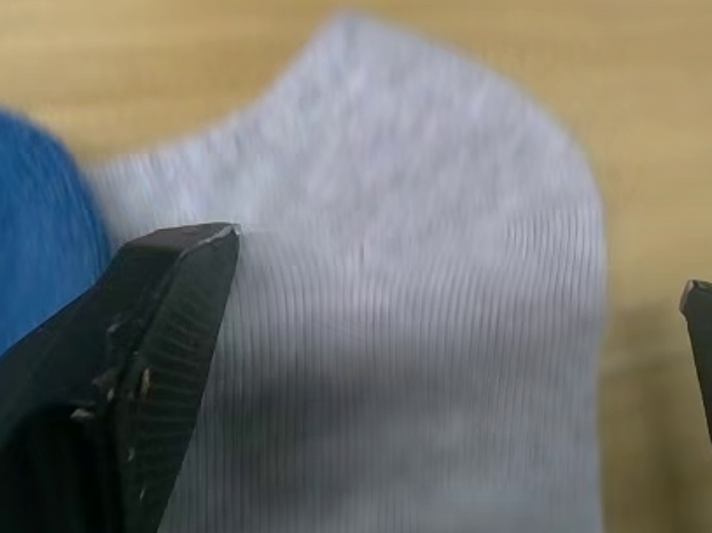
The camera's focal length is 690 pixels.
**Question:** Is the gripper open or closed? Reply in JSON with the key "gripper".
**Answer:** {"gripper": "open"}

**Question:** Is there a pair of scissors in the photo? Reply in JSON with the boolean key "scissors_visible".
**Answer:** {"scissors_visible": false}

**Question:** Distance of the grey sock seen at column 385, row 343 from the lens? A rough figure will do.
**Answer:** 11 cm

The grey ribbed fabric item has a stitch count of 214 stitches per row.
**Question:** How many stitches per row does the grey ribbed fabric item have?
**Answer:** The grey ribbed fabric item has 214 stitches per row.

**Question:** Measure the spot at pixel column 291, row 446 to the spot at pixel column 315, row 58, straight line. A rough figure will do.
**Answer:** 7 cm

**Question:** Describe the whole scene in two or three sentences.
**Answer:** A light grey, ribbed piece of fabric that looks like a sock lies on a pale wooden surface. Black gripper jaws show at the left and right edges, and part of something blue and rounded is visible on the left. The picture is somewhat blurry.

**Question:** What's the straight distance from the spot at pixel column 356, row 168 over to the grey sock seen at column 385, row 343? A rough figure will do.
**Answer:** 3 cm

